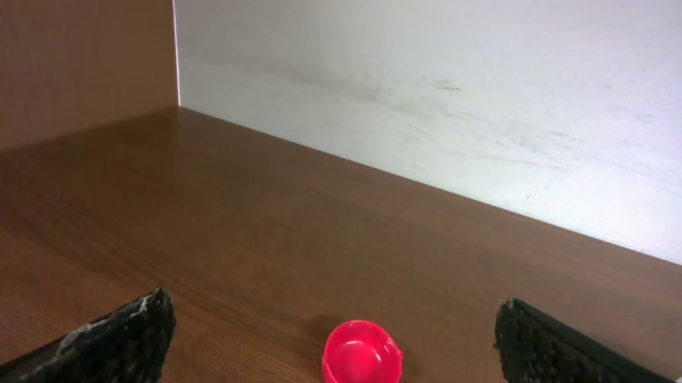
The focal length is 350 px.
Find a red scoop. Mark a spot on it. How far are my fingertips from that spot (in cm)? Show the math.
Where the fingertips would meet: pixel (338, 314), depth ≈ 9.5 cm
Red scoop: pixel (362, 352), depth ≈ 28.0 cm
Forward = object depth - fingertip depth = 28.0 - 9.5 = 18.5 cm
Right of the fingertips ≈ 1.8 cm
Down from the fingertips ≈ 9.7 cm
Straight-line distance = sqrt(forward^2 + right^2 + down^2) = sqrt(18.5^2 + 1.8^2 + 9.7^2) = 21.0 cm
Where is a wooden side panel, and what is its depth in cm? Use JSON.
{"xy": [86, 64], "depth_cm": 53.3}
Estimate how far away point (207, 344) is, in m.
0.270
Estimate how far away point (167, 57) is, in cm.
67.0
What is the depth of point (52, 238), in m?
0.333
